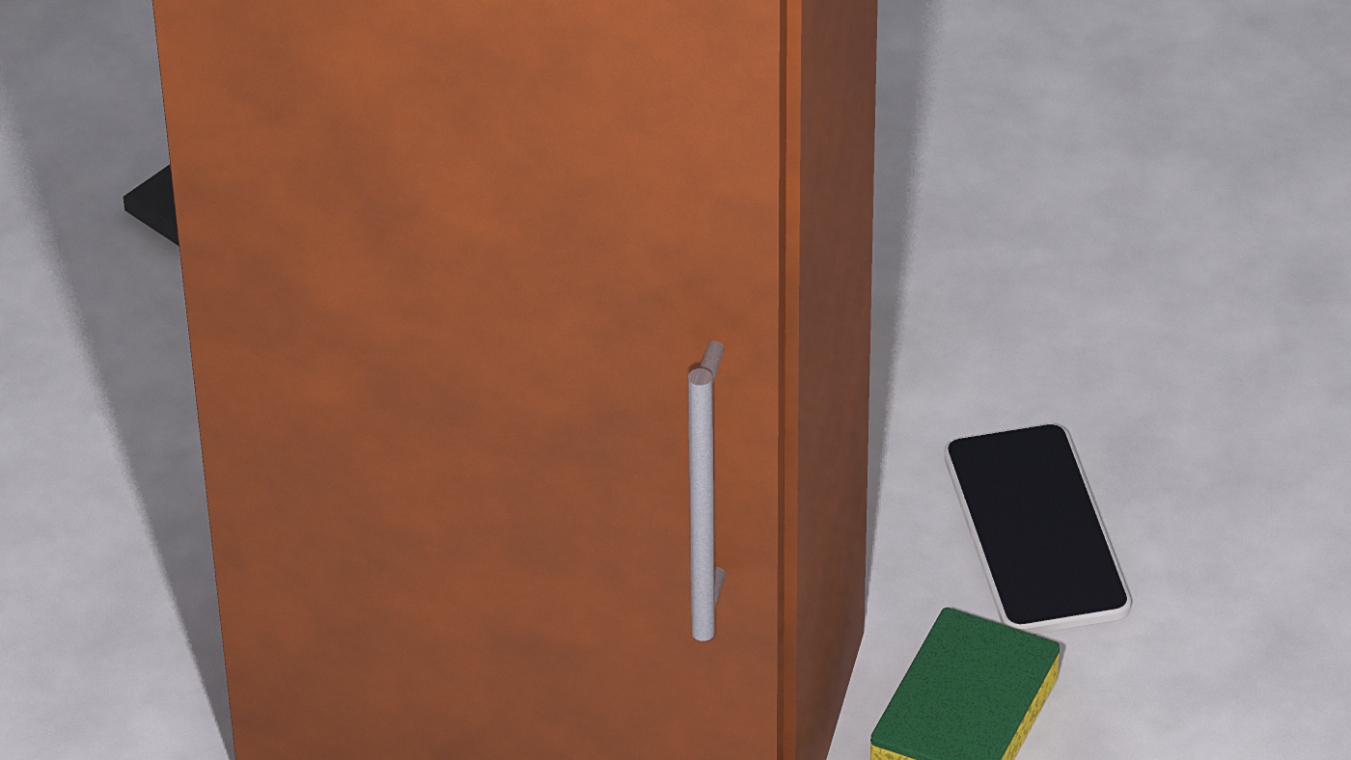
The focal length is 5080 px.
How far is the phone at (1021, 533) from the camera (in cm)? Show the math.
Actual span ≈ 7.2 cm
Edges: (975, 550), (1096, 508)
Apparent span = √((1096 − 975)² + (550 − 508)²) = 128 px
Depth = focal length × actual span ÷ apparent span = 5080 × 7.2 ÷ 128 = 285.8 cm
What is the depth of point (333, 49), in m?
2.23
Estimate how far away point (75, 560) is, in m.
2.72
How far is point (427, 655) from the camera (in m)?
2.50
